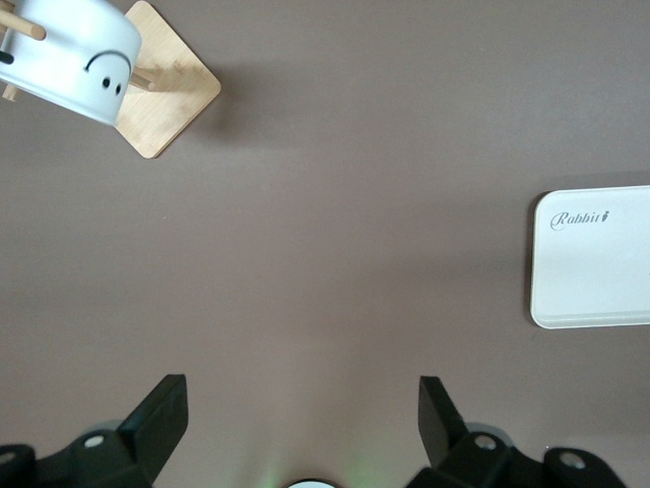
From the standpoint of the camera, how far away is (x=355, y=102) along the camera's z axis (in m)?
0.576

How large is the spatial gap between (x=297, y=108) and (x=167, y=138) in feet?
0.651

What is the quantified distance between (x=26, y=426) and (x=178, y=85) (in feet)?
2.132

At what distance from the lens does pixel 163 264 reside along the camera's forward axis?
0.632m

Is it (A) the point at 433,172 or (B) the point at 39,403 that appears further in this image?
(B) the point at 39,403

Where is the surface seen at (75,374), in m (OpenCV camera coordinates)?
(-0.436, 0.218, 0.673)

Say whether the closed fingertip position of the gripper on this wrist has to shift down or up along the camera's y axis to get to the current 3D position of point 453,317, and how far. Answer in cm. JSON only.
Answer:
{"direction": "down", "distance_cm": 5.0}

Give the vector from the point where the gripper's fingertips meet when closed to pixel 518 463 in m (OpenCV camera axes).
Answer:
(0.060, -0.006, -0.062)

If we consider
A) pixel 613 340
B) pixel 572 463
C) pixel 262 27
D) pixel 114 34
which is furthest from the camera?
pixel 613 340

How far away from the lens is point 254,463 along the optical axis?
0.701 meters

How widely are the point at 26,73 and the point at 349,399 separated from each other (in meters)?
0.602

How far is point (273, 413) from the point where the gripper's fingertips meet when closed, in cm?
56.8

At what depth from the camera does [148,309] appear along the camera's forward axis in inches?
25.48

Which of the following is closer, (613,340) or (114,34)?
(114,34)

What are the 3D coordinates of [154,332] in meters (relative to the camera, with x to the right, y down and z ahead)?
(-0.290, 0.142, 0.655)

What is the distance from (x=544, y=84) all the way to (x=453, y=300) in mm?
346

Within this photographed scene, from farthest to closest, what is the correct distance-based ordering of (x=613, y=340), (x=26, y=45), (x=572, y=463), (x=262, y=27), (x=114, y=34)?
(x=613, y=340), (x=262, y=27), (x=114, y=34), (x=26, y=45), (x=572, y=463)

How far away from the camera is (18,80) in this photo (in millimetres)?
298

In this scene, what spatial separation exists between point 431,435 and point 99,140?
2.109ft

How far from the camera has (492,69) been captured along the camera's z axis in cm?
56.2

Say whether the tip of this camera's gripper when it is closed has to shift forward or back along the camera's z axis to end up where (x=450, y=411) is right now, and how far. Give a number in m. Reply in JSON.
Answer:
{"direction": "back", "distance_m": 0.042}

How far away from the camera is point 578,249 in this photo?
0.608 metres

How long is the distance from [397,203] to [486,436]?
516 mm

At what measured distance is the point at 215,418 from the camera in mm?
684

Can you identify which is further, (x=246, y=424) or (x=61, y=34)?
(x=246, y=424)

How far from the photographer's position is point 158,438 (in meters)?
0.128

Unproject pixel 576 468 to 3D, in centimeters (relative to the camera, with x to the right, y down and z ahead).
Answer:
(5.8, 5.1, 9.1)
